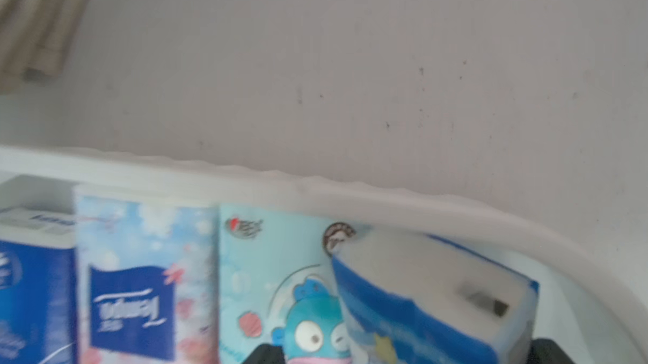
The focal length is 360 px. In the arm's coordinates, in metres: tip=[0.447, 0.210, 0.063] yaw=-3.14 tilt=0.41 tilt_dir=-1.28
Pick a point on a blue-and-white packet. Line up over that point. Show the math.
Blue-and-white packet: at (436, 315)
Spot straight below the gripper: (391, 353)
Error right in the image ≈ 0.010 m
Error up in the image ≈ 0.022 m
Image right, in the arm's axes = (cos(yaw), sin(yaw)) = (cos(-3.14), sin(-3.14)) = (-1.000, -0.002)
Image up, in the arm's axes = (-sin(yaw), cos(yaw)) = (0.002, -1.000)
Move = error right · image right + error up · image up = 0.010 · (-1.000, -0.002) + 0.022 · (0.002, -1.000) = (-0.010, -0.022) m
Target = tip + move = (0.447, 0.210) + (-0.010, -0.022) = (0.437, 0.188) m
Distance to move = √((-0.010)² + (-0.022)²) = 0.024 m
Lined up before moving (within 0.02 m)? 0.024 ≥ 0.02, so no
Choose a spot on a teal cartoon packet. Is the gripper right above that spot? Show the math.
Teal cartoon packet: at (279, 286)
Spot straight below the gripper: (391, 353)
Error right in the image ≈ -0.034 m
Error up in the image ≈ 0.011 m
Image right, in the arm's axes = (cos(yaw), sin(yaw)) = (cos(-3.14), sin(-3.14)) = (-1.000, -0.002)
Image up, in the arm's axes = (-sin(yaw), cos(yaw)) = (0.002, -1.000)
Move = error right · image right + error up · image up = -0.034 · (-1.000, -0.002) + 0.011 · (0.002, -1.000) = (0.034, -0.011) m
Target = tip + move = (0.447, 0.210) + (0.034, -0.011) = (0.481, 0.199) m
Distance to move = √(0.034² + (-0.011)²) = 0.036 m
Lined up (within 0.02 m)? 0.036 ≥ 0.02, so no
